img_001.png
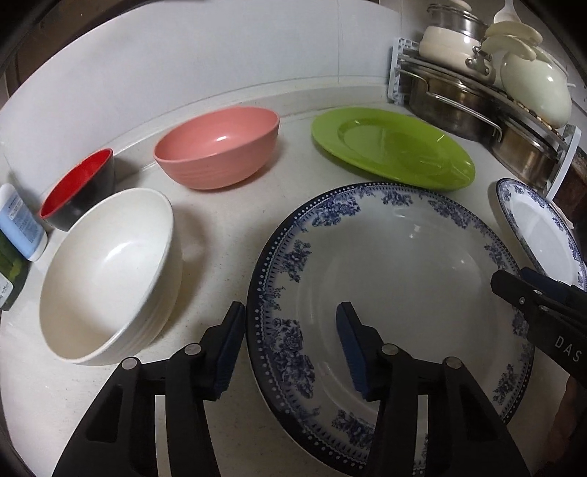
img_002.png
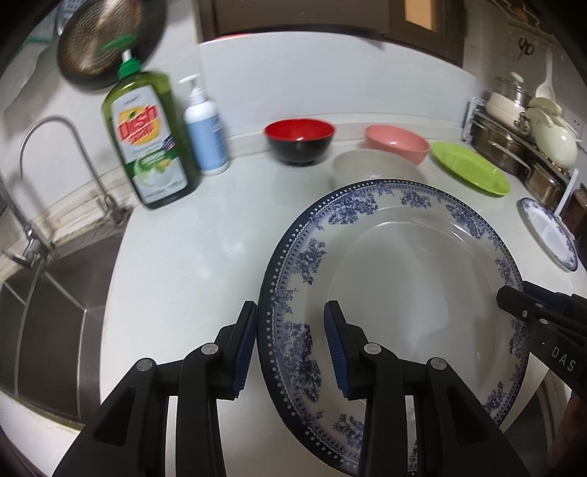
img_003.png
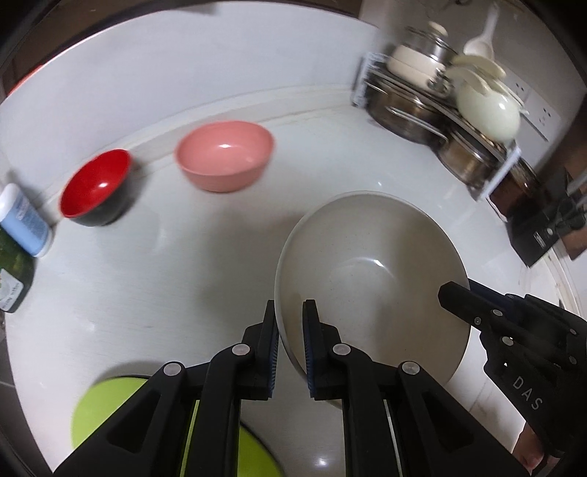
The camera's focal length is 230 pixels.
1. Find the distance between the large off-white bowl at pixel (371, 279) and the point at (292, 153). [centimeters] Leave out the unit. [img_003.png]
24.3
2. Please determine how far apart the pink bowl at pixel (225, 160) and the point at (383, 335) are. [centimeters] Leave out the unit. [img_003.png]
27.3
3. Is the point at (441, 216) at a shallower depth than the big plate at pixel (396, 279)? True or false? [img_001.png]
false
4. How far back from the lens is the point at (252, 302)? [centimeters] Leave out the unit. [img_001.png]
11.3
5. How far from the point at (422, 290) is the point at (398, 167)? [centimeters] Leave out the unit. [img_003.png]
28.6
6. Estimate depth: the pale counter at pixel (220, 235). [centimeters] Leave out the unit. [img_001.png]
16.2
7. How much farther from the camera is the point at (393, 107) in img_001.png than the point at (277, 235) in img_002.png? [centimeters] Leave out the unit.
10.4
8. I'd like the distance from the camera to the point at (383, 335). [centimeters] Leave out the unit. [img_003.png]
13.7
